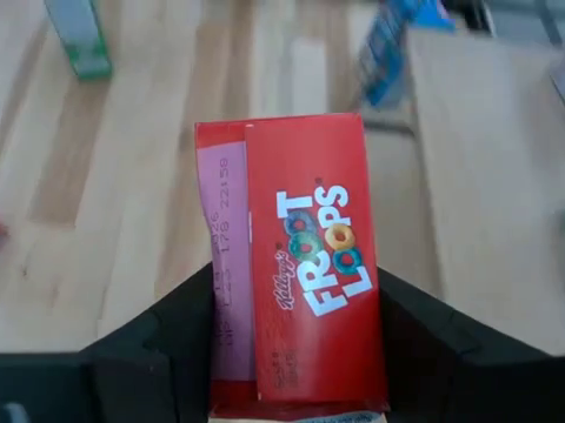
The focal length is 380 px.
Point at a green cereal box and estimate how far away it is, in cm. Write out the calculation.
Location: (74, 19)
Opposite edges: (62, 43), (100, 30)
Span in pixels = √((100 - 62)² + (43 - 30)²) = 40 px
True span ≈ 4.3 cm
Distance from the camera = focal length · true span / span in pixels = 380 · 4.3 / 40 = 40.9 cm
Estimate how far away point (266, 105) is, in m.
0.469
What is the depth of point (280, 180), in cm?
8.7
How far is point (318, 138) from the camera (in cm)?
9.0
